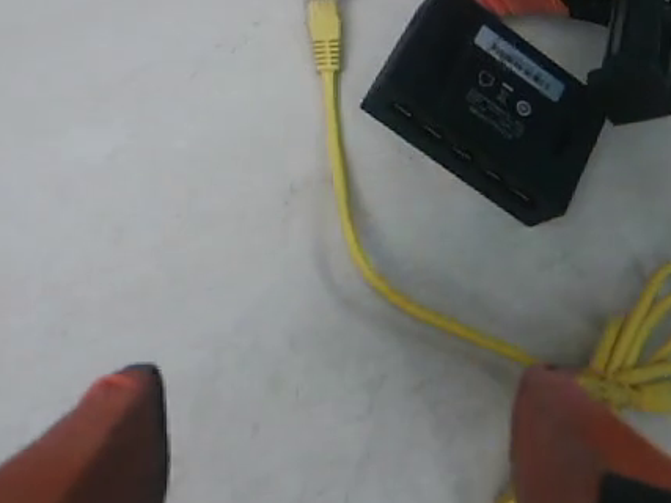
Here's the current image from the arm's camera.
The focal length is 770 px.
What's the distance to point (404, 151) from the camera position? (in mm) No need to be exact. 302
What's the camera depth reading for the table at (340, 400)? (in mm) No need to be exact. 270
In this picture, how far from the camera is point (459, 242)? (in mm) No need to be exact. 301
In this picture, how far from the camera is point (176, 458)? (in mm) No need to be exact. 247
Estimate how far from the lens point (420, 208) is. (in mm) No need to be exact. 299
